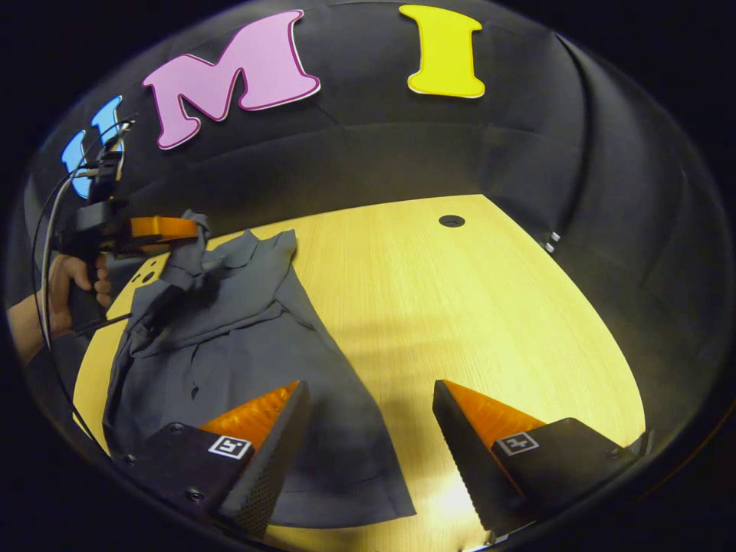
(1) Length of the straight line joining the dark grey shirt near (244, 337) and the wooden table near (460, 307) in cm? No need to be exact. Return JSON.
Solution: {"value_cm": 31}
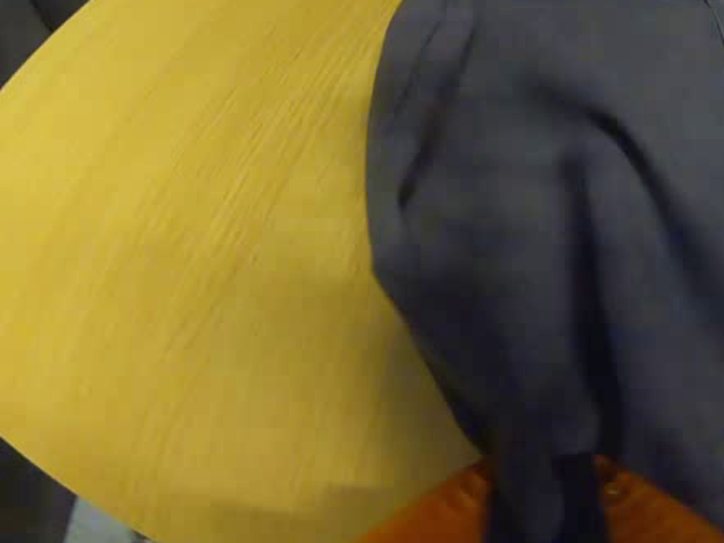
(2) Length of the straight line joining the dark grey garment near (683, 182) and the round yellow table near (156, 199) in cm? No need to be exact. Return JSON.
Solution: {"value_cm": 22}
